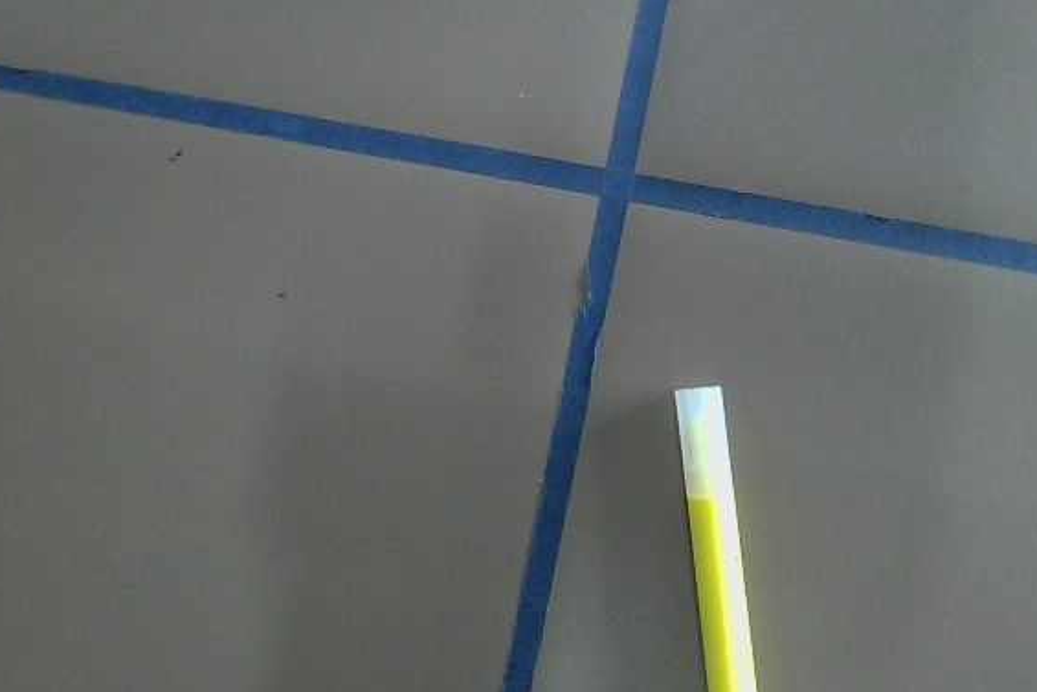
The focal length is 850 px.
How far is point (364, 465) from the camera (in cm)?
29.9
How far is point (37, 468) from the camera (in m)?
0.307
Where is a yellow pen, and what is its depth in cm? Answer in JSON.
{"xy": [727, 639], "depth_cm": 27.9}
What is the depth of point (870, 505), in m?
0.286
